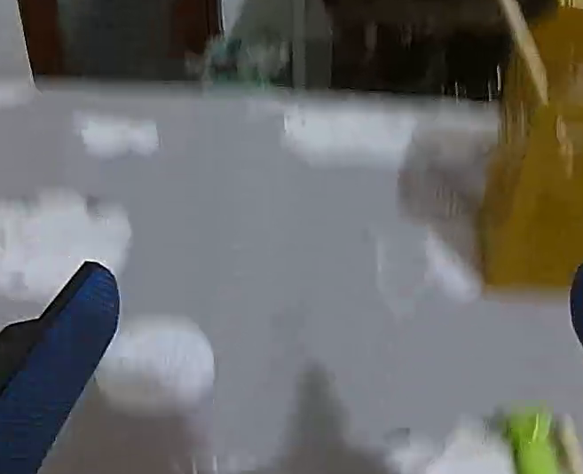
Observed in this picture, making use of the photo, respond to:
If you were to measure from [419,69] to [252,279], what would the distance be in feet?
3.70

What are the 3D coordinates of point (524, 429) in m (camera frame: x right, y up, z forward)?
(0.104, -0.095, 0.230)

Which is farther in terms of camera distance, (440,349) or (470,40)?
(470,40)

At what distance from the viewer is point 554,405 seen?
0.809ft

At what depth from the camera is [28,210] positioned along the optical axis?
36.0cm

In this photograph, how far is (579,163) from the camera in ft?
0.78

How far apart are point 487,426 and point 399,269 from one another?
4.45 inches

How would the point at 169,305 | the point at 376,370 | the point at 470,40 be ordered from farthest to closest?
the point at 470,40, the point at 169,305, the point at 376,370

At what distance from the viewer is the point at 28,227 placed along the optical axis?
0.35m

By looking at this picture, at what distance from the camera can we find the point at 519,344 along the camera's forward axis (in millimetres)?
277

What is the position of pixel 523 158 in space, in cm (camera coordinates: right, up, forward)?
(11.0, 3.4, 24.2)

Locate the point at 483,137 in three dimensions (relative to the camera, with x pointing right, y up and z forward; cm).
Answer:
(15.4, 7.7, 41.8)

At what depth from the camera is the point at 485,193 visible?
1.121ft

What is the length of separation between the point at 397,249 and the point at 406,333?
2.52 inches

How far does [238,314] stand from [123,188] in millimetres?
142

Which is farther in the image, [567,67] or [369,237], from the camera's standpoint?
[369,237]

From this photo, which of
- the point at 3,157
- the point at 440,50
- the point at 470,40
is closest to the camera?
the point at 3,157

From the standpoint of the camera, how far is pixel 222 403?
0.852ft

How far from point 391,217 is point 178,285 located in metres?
0.14

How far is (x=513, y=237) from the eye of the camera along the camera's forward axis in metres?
0.27

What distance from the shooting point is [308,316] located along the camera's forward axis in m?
0.30

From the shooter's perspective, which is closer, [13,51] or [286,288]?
[286,288]

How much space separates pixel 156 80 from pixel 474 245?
1.52m
